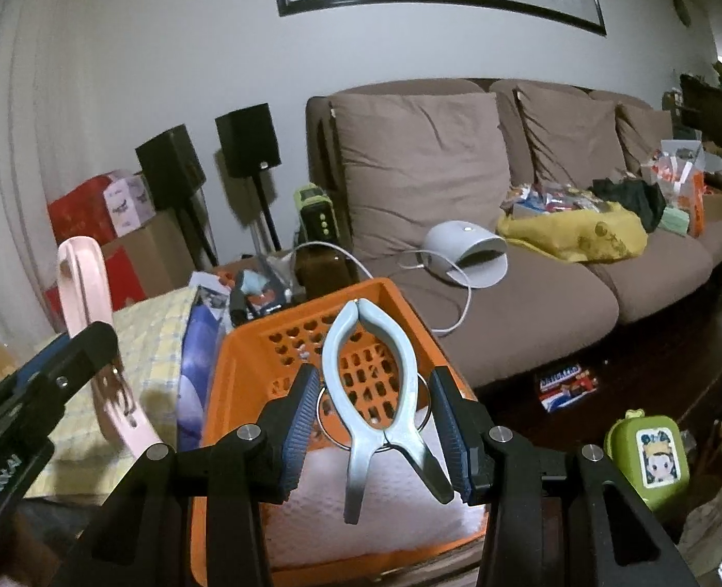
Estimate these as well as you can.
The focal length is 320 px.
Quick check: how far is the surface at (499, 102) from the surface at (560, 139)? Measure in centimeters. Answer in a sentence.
Going straight from the surface at (499, 102) to the surface at (560, 139) covers 25.8 centimeters.

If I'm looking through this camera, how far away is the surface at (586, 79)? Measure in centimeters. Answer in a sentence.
The range from the camera to the surface at (586, 79) is 101.5 centimeters.

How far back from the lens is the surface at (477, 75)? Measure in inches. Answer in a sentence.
From the lens, the surface at (477, 75) is about 39.2 inches away.

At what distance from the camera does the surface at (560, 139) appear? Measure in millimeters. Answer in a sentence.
In this image, the depth of the surface at (560, 139) is roughly 870 millimeters.

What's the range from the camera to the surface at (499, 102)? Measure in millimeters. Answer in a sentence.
Seen from the camera, the surface at (499, 102) lies at a depth of 877 millimeters.

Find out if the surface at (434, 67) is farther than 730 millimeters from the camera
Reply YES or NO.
YES.

